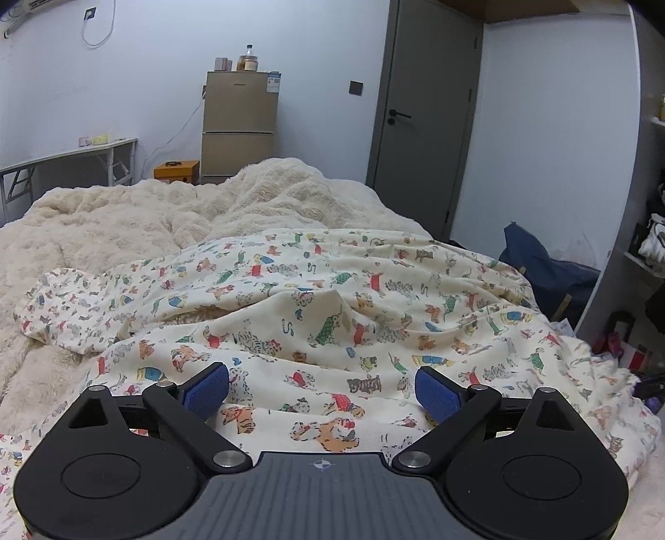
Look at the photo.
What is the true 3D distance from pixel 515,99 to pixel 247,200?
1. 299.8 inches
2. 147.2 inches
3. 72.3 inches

3

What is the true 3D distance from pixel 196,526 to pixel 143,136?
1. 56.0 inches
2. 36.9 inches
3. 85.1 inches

3

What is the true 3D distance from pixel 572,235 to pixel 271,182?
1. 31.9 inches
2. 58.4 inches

2

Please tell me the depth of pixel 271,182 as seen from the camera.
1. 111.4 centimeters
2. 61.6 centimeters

2

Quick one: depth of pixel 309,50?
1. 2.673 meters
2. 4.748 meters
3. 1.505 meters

3

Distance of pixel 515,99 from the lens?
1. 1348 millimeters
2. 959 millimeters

1

